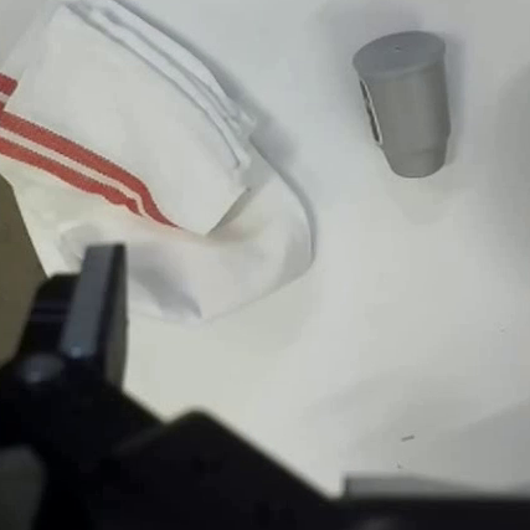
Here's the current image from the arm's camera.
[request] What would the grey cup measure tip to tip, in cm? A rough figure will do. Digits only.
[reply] 8
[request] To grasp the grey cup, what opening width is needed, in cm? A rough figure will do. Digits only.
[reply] 4
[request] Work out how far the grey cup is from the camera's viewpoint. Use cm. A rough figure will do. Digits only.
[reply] 45
